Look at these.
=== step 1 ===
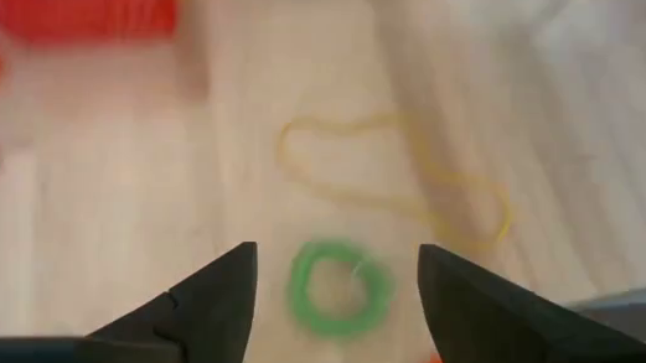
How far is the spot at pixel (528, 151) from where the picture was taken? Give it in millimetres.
Approx. 261 millimeters
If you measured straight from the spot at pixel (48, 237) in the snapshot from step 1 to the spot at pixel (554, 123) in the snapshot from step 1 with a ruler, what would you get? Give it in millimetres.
Approx. 307 millimeters
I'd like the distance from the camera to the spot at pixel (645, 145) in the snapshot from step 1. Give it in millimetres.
Approx. 282 millimeters
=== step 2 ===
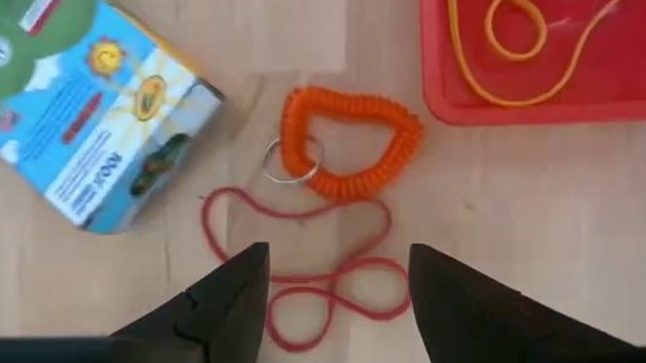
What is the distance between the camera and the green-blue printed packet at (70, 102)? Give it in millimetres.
Approx. 146 millimeters
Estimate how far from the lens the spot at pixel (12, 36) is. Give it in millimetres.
Approx. 149 millimeters
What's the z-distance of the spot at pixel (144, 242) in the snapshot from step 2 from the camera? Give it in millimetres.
Approx. 170 millimeters
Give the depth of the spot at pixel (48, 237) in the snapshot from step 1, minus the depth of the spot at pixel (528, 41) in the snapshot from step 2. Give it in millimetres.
35 millimeters
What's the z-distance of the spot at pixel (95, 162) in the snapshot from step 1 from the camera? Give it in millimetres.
Approx. 206 millimeters
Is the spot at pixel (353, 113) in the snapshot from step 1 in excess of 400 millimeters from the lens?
Nope
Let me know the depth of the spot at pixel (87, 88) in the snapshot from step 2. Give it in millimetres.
Approx. 146 millimeters
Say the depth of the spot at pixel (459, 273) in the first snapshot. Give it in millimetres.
Approx. 86 millimeters
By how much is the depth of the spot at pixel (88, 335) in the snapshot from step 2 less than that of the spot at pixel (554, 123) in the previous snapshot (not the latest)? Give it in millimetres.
103 millimeters
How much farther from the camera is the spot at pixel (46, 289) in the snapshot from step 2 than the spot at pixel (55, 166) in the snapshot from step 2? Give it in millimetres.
Approx. 28 millimeters
